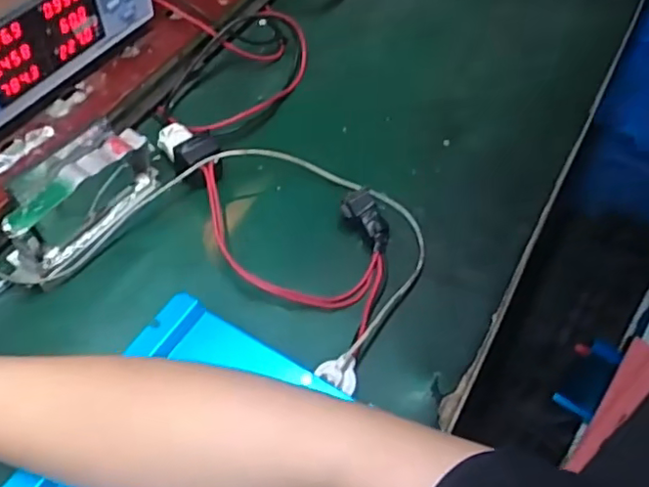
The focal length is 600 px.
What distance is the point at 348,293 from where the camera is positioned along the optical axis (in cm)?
49.2

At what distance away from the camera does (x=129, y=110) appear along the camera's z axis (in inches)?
23.43

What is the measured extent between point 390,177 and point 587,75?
1.055 ft

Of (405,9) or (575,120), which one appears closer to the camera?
(575,120)

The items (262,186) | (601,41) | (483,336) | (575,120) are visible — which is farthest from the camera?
(601,41)

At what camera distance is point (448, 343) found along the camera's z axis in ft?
1.600

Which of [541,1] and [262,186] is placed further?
[541,1]

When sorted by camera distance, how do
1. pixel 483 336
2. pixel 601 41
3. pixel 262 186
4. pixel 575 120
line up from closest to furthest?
pixel 483 336
pixel 262 186
pixel 575 120
pixel 601 41

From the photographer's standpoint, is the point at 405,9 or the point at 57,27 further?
the point at 405,9

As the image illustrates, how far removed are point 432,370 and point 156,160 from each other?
33.0cm

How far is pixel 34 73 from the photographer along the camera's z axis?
0.509 m

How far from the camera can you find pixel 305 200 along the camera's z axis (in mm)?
568

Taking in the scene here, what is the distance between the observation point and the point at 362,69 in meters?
0.716

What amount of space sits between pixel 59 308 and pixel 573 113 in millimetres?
545

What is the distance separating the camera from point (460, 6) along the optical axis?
0.770 m

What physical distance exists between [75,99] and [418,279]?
1.176ft

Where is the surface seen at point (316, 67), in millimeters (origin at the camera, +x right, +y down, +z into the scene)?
(-10, -210, 721)

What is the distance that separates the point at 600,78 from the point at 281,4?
409 mm

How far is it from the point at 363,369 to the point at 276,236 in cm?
15.8

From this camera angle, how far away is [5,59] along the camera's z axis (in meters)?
0.478

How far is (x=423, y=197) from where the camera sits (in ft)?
1.891

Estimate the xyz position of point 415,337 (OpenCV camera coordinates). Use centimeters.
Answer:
(7.3, 7.6, 48.6)

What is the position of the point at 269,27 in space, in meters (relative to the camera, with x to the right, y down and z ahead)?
(-0.068, -0.266, 0.739)
